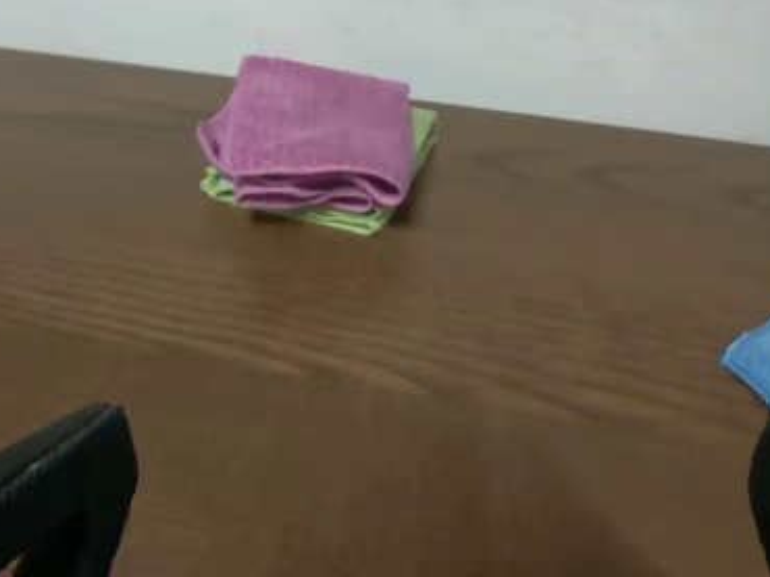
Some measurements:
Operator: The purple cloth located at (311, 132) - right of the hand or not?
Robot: No
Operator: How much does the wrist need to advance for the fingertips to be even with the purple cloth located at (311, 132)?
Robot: ~33.2 cm
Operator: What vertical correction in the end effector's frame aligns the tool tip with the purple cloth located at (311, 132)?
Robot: Down 7.5 cm
